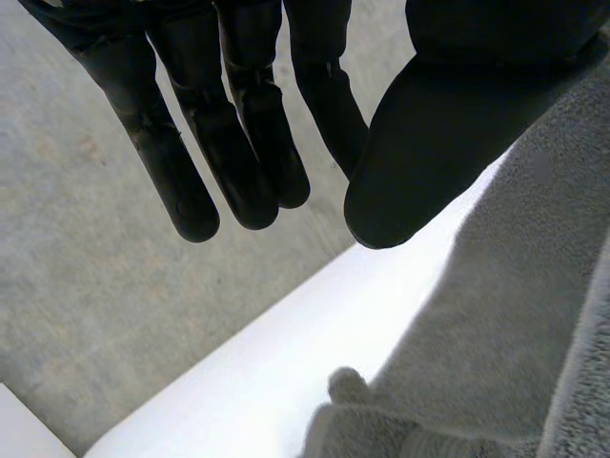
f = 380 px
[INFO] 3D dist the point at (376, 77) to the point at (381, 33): 4 inches
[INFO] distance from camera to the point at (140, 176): 25 inches
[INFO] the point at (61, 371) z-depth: 24 inches
